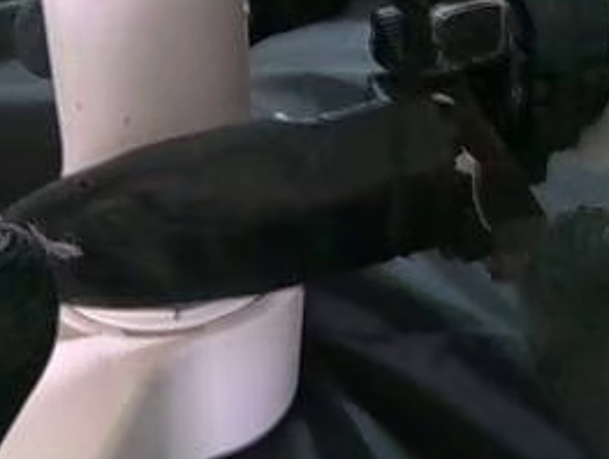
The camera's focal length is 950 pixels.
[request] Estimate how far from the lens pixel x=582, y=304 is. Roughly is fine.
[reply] 9cm
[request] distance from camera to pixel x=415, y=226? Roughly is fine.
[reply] 14cm
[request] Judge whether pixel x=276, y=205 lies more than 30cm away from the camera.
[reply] Nope
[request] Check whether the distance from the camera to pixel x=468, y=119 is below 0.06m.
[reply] Nope
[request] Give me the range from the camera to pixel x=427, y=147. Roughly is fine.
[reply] 14cm
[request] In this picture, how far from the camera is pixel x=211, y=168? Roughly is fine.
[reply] 13cm
